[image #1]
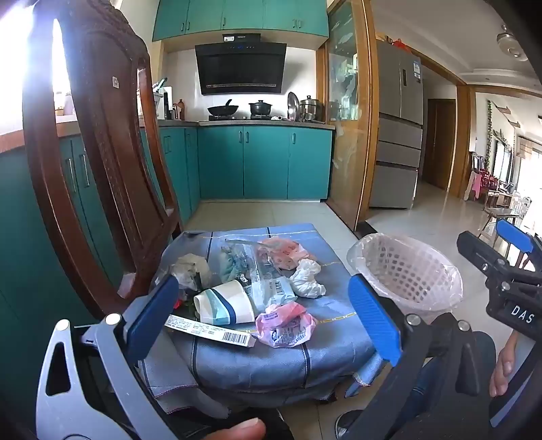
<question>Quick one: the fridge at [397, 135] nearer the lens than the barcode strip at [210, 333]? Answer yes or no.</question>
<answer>No.</answer>
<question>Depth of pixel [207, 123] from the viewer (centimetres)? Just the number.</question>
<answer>170.8</answer>
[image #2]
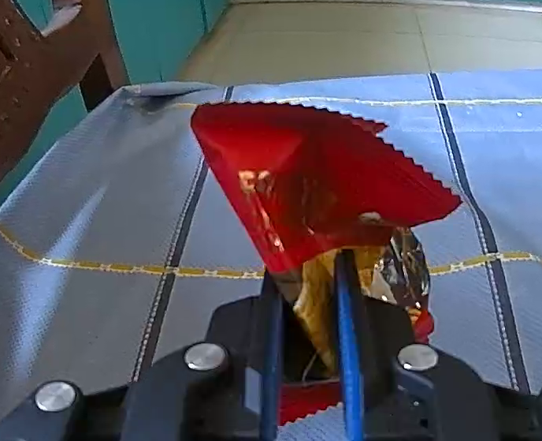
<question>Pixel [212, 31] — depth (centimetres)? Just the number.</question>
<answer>152.0</answer>
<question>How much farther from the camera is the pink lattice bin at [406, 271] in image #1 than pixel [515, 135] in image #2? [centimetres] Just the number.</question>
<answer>17.1</answer>
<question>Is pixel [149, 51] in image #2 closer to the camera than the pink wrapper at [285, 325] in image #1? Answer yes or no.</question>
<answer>No.</answer>
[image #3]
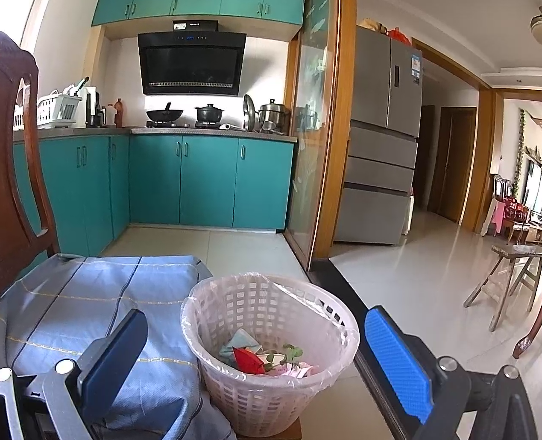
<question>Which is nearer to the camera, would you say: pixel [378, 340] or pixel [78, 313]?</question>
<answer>pixel [378, 340]</answer>
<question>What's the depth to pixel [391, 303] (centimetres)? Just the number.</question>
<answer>135.3</answer>
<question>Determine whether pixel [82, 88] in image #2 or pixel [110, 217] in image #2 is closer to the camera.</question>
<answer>pixel [110, 217] in image #2</answer>
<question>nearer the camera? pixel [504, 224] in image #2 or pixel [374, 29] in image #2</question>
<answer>pixel [504, 224] in image #2</answer>
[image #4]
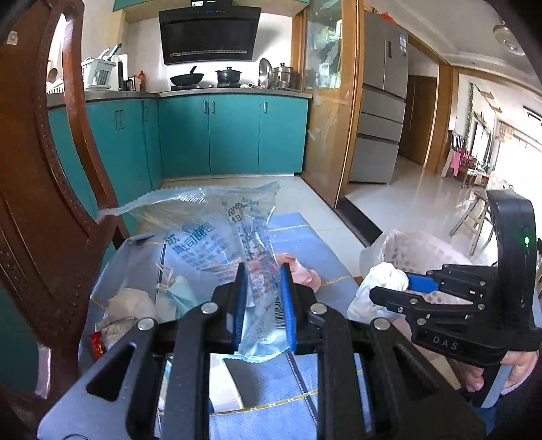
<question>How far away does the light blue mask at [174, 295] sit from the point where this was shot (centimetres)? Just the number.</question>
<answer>21.1</answer>
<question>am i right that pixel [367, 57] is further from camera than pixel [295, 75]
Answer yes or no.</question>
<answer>No.</answer>
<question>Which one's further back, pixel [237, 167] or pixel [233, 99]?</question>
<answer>pixel [237, 167]</answer>
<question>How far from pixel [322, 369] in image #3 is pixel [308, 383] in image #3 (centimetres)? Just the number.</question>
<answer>14.1</answer>
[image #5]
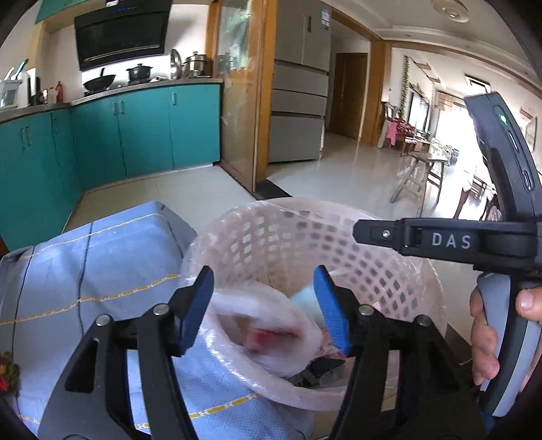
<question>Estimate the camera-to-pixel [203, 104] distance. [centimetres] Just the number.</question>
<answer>149.5</answer>
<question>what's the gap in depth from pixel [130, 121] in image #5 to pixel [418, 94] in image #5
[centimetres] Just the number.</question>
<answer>214.1</answer>
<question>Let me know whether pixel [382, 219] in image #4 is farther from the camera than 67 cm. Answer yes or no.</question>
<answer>Yes.</answer>
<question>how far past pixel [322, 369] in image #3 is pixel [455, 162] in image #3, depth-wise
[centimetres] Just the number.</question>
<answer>338.0</answer>
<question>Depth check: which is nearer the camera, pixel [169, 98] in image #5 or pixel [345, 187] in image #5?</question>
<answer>pixel [169, 98] in image #5</answer>
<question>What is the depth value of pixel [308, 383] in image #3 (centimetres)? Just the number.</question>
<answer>27.5</answer>
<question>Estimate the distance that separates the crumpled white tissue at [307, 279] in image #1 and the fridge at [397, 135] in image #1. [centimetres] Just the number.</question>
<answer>206.7</answer>
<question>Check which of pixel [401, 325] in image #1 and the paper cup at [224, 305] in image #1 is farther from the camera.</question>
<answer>paper cup at [224, 305] in image #1</answer>
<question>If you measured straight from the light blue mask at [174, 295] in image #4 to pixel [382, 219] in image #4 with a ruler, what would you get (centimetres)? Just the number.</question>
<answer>157.3</answer>
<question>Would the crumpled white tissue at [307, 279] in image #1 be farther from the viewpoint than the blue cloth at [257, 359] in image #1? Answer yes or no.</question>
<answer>Yes.</answer>
